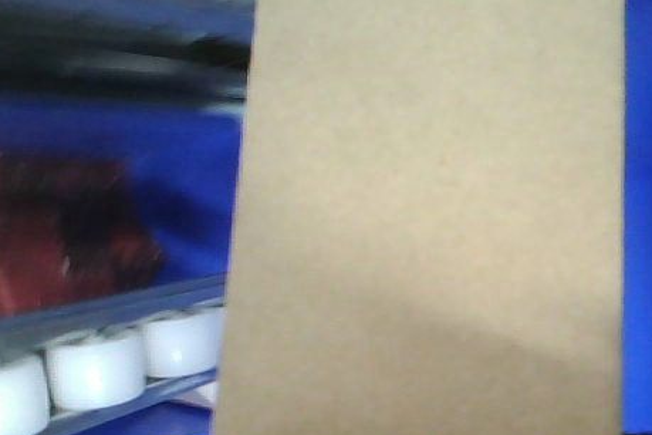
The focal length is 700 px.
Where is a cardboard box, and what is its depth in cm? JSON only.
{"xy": [418, 331], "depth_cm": 8.4}
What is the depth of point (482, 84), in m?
0.09
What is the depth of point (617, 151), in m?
0.09
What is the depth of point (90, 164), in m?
0.76
